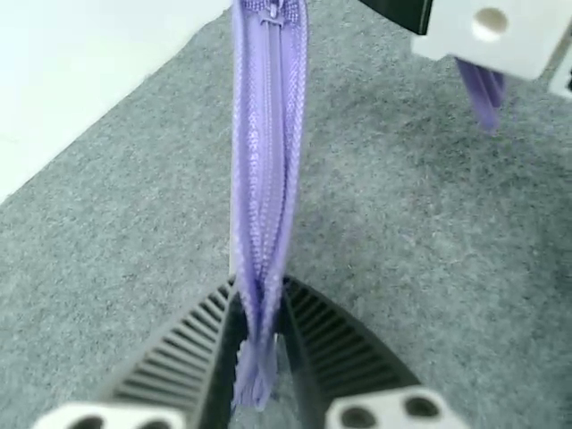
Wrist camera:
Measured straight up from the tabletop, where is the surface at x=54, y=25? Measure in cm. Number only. 10.0
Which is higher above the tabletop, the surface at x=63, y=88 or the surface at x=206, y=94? surface at x=63, y=88
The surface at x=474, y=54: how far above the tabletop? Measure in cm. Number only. 18.5
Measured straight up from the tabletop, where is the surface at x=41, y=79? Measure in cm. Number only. 6.9
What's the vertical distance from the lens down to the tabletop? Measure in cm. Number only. 27.5
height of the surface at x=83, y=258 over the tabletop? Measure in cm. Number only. 0.0
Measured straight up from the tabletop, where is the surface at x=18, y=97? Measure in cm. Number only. 7.0
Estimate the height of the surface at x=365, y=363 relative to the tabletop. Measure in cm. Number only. 18.4
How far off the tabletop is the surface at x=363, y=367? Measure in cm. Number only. 18.5
